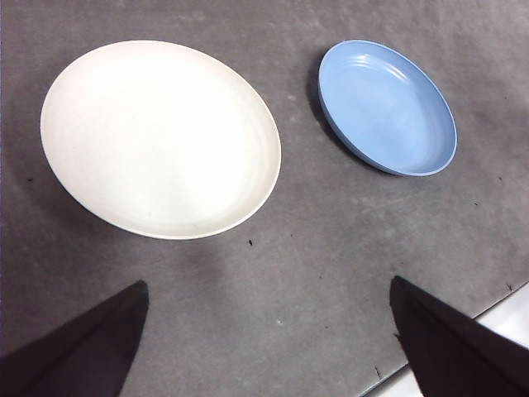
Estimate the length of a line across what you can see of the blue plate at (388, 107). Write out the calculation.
Actual size ≈ 19.8 cm
Edges: (326, 51), (443, 168)
Size in pixels = √((443 − 326)² + (168 − 51)²) = 165 px
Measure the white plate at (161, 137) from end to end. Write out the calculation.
Actual size ≈ 19.8 cm
Edges: (44, 101), (277, 178)
Size in pixels = √((277 − 44)² + (178 − 101)²) = 245 px
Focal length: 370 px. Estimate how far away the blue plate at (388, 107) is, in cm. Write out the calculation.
Depth = focal length × actual size ÷ size in pixels = 370 × 19.8 ÷ 165 = 44.4 cm
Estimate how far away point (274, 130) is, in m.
0.37
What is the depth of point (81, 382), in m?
0.09
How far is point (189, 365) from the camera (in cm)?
27.8
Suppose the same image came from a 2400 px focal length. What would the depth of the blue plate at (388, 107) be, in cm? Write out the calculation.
Depth = focal length × actual size ÷ size in pixels = 2400 × 19.8 ÷ 165 = 288.0 cm
